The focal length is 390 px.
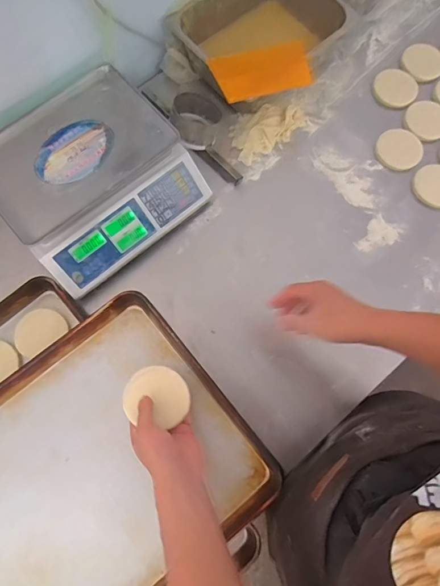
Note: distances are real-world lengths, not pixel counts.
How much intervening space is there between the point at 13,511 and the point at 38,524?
47 millimetres

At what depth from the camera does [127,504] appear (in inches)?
24.60

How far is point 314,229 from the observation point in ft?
2.534

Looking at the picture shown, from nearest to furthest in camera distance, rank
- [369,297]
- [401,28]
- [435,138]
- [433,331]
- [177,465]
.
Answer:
[433,331], [177,465], [369,297], [435,138], [401,28]

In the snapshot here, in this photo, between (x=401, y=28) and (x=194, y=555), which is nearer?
(x=194, y=555)

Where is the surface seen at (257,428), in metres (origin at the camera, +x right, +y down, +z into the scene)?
(0.068, 0.242, 0.691)

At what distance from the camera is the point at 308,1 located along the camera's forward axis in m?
0.869

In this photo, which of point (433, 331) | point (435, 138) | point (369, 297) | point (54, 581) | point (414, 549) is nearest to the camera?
point (414, 549)

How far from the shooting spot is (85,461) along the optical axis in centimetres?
63.7

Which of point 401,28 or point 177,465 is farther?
point 401,28

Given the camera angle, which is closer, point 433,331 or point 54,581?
point 433,331

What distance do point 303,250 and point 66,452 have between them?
21.99 inches

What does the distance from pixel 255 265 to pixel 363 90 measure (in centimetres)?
50.3

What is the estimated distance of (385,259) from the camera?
30.65 inches

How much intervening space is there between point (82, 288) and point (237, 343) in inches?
12.05

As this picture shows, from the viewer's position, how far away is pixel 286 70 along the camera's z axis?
0.766 meters

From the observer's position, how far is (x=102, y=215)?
702 mm

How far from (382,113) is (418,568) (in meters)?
0.887

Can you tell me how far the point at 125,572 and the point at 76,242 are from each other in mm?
542

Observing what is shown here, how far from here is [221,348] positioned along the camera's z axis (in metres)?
0.726

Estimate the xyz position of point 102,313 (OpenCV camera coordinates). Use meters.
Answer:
(-0.199, 0.034, 0.652)

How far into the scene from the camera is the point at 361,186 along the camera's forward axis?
2.674 feet

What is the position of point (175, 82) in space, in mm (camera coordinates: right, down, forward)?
(-104, -493, 902)
